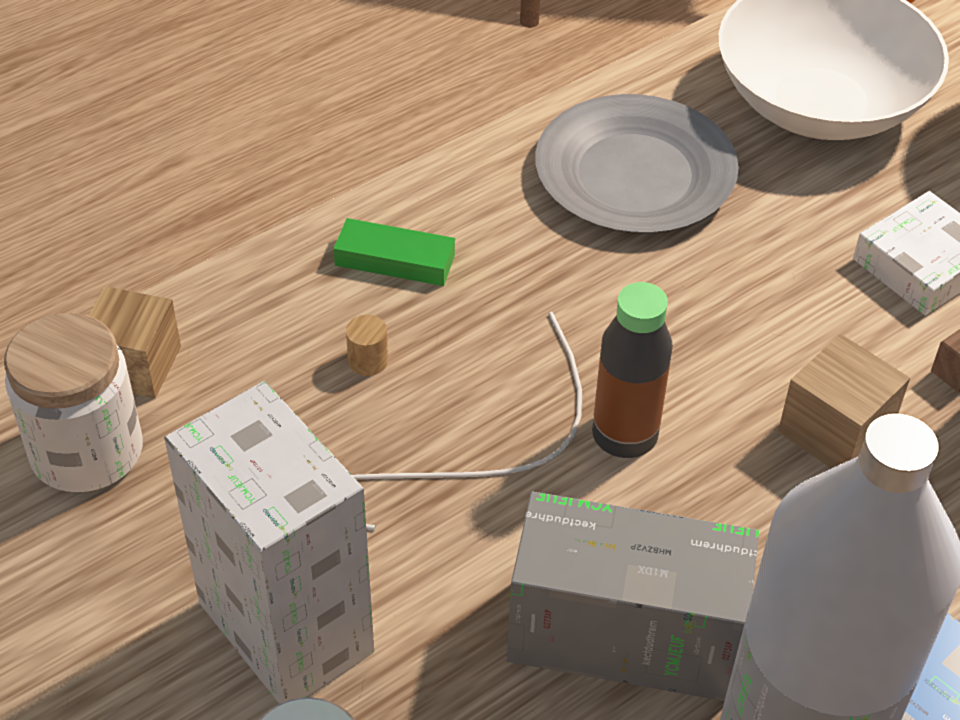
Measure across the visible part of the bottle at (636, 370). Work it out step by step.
Physical size ≈ 4.3 cm
Edges: (599, 365), (667, 375)
Size in the image = √((667 - 599)² + (375 - 365)²) = 69 px
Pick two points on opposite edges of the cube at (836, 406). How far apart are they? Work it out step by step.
Physical size ≈ 7.6 cm
Edges: (807, 451), (872, 354)
Size in the image = √((872 - 807)² + (451 - 354)²) = 117 px
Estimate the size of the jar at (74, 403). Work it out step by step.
Physical size ≈ 11.4 cm
Edges: (47, 316), (100, 487)
Size in the image = √((100 - 47)² + (487 - 316)²) = 179 px
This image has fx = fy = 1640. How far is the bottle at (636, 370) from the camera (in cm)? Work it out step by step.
Depth = focal length × physical size / size in the image = 1640 × 4.3 / 69 = 102.2 cm
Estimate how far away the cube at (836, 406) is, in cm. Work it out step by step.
Depth = focal length × physical size / size in the image = 1640 × 7.6 / 117 = 106.5 cm
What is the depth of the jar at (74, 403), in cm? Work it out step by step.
Depth = focal length × physical size / size in the image = 1640 × 11.4 / 179 = 104.4 cm
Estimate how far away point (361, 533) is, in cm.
88.0
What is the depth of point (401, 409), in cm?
109.8
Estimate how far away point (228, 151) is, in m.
2.19
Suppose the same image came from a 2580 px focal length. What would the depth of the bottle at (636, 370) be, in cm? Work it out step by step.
Depth = focal length × physical size / size in the image = 2580 × 4.3 / 69 = 160.8 cm
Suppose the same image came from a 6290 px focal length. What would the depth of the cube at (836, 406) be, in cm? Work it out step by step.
Depth = focal length × physical size / size in the image = 6290 × 7.6 / 117 = 408.6 cm
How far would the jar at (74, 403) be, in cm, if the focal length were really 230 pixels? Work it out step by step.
Depth = focal length × physical size / size in the image = 230 × 11.4 / 179 = 14.6 cm
